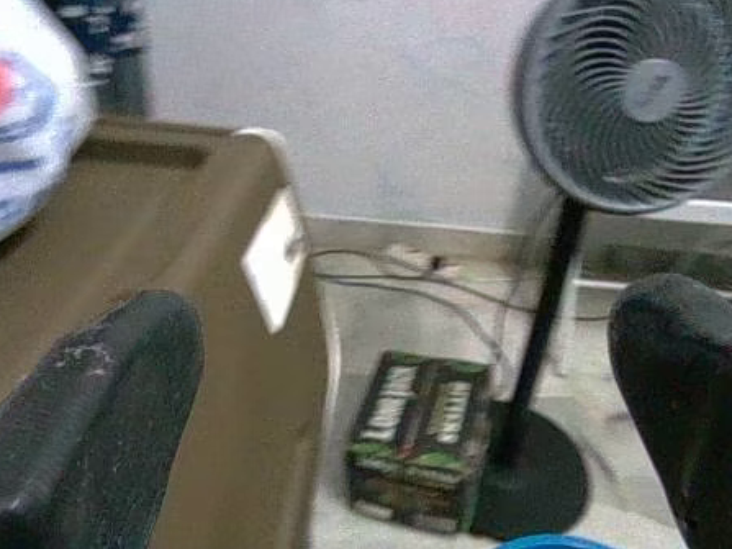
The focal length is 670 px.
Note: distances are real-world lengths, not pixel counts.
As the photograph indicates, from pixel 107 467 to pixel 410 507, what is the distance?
3.185ft

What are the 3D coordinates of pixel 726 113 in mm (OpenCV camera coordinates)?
(369, -165, 677)

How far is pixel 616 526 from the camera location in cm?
103.7

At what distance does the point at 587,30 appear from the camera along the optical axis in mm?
650

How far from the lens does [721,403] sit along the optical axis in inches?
2.90

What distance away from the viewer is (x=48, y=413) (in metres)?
0.064

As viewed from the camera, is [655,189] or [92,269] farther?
[655,189]

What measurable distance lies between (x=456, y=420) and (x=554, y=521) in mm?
233

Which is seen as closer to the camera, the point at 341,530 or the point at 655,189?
the point at 655,189

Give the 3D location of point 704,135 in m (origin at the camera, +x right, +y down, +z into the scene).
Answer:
(0.350, -0.144, 0.684)

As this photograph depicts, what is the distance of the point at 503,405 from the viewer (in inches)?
43.73

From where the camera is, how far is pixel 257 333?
1.148 ft

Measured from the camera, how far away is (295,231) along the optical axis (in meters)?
0.436

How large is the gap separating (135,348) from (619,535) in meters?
1.114

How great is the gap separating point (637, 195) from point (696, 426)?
2.226 feet

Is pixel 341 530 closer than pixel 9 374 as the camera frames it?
No

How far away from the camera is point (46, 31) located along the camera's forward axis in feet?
1.213

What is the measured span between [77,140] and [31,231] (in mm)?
100

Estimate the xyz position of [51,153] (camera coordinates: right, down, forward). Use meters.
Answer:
(-0.155, -0.060, 0.326)

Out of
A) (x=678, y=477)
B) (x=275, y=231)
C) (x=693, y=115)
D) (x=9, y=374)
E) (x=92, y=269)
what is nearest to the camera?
(x=678, y=477)

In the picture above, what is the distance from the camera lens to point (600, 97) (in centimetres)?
67.4

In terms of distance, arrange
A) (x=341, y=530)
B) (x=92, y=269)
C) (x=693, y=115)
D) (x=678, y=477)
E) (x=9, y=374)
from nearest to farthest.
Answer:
(x=678, y=477) → (x=9, y=374) → (x=92, y=269) → (x=693, y=115) → (x=341, y=530)

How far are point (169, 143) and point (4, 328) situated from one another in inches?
7.02
